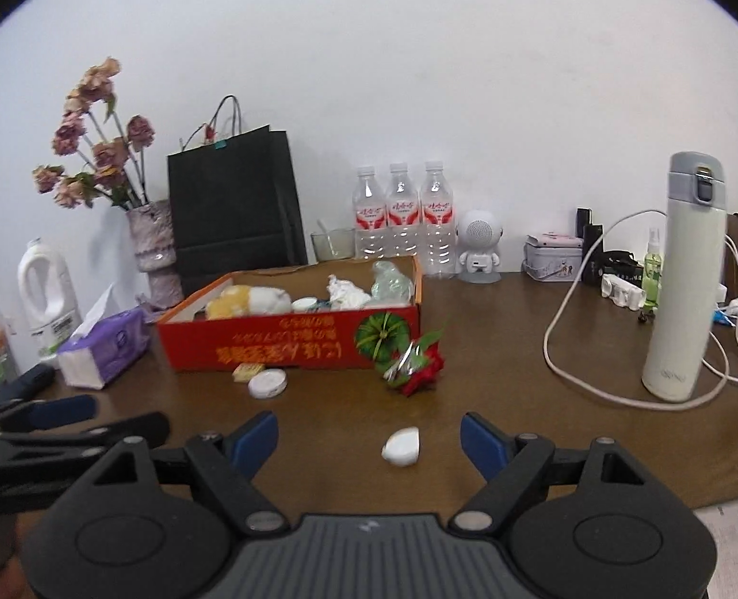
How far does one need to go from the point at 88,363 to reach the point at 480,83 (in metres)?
0.804

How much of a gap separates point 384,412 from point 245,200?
0.477 metres

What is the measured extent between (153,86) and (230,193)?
439 mm

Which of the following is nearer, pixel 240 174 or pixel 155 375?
pixel 155 375

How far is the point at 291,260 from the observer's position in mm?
640

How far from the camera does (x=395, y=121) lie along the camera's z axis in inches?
24.56

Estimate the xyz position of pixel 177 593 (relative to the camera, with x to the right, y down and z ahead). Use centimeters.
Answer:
(-2.7, 4.0, 3.1)

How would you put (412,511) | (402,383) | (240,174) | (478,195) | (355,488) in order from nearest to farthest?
(412,511)
(355,488)
(402,383)
(240,174)
(478,195)

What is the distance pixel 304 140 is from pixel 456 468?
0.646 metres

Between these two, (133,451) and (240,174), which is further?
(240,174)

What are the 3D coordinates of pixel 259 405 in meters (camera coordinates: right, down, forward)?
(-0.110, 0.104, 0.330)

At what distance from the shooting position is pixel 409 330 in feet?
1.168

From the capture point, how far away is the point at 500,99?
22.67 inches

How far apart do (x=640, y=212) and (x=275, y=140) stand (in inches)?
29.71

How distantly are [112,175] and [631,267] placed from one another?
1.007m

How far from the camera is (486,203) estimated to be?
652 millimetres

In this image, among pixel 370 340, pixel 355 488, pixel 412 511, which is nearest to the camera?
pixel 412 511

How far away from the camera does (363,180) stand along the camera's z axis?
64.5 centimetres

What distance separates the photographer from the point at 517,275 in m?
0.658

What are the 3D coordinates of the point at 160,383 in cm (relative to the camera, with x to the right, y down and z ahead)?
(-26.8, 10.2, 39.0)

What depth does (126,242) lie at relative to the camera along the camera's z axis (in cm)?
79.7

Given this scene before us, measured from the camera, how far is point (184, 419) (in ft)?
1.030
